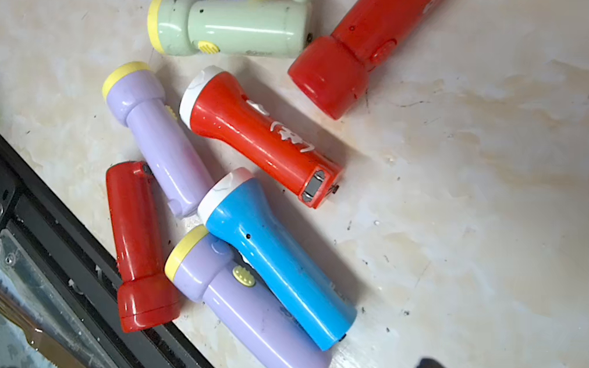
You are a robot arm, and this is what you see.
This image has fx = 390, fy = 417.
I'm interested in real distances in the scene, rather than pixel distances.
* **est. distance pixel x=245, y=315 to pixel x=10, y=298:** 27 cm.
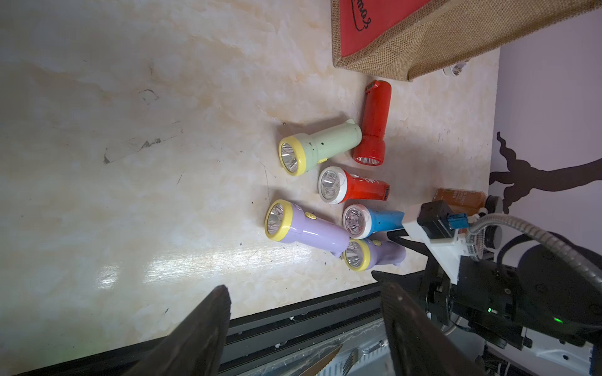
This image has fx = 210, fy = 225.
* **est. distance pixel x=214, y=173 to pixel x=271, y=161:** 7 cm.
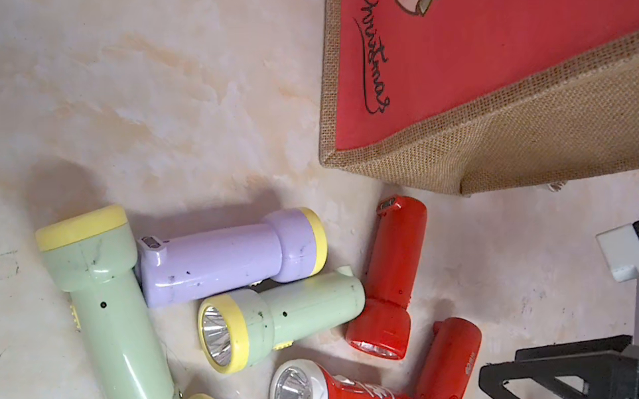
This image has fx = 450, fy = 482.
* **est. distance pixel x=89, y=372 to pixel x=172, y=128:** 15 cm.
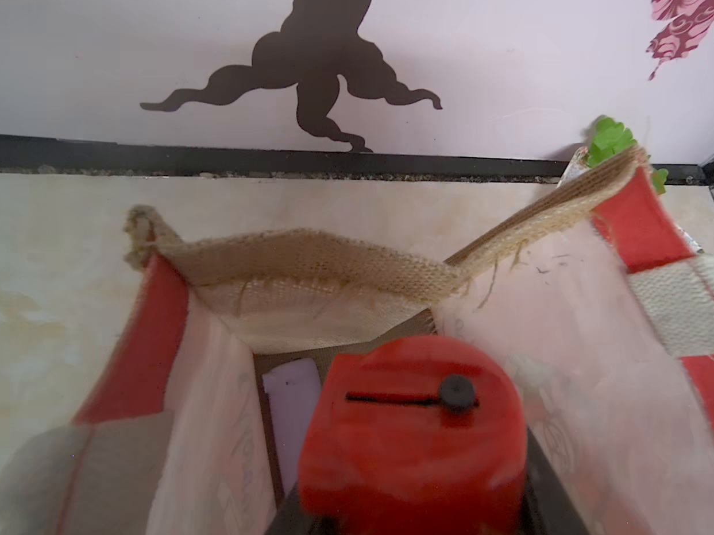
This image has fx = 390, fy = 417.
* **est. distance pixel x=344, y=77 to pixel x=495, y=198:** 19 cm.
